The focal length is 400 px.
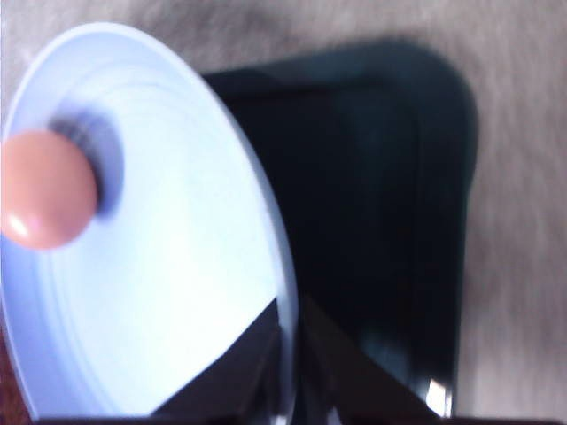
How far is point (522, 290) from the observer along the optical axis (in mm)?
102

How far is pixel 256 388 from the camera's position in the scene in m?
0.073

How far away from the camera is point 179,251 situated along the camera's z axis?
160mm

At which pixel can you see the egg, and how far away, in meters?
(44, 201), 0.163 meters

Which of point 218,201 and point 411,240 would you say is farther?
point 218,201

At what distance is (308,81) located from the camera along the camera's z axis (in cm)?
12.3

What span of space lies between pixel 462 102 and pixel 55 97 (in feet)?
0.540

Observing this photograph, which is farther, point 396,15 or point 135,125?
point 135,125

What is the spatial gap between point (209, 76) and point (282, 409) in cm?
11.6

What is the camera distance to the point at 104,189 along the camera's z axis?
0.185 m

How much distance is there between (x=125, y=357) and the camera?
0.190 meters

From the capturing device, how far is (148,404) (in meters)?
0.179

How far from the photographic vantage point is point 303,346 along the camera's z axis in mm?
100

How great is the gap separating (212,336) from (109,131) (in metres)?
0.097

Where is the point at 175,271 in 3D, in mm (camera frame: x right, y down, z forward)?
(-47, 24, 163)

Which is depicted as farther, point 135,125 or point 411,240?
point 135,125

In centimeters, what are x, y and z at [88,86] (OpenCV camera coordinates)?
(-8.3, -5.1, 16.5)

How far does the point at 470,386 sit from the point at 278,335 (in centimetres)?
5.8
